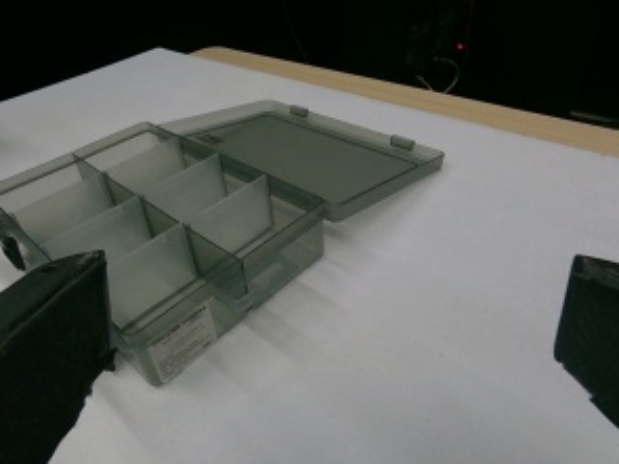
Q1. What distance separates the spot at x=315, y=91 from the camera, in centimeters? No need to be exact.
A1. Estimated at 50 centimeters.

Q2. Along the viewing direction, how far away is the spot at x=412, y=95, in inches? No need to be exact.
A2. Somewhere near 20 inches.

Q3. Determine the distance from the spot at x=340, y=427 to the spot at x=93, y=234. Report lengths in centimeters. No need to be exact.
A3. The distance is about 18 centimeters.

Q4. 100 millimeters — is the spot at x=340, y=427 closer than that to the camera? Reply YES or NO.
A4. NO

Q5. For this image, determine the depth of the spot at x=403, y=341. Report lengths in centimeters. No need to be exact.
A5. Around 23 centimeters.

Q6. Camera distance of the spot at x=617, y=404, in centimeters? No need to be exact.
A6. Close to 8 centimeters.

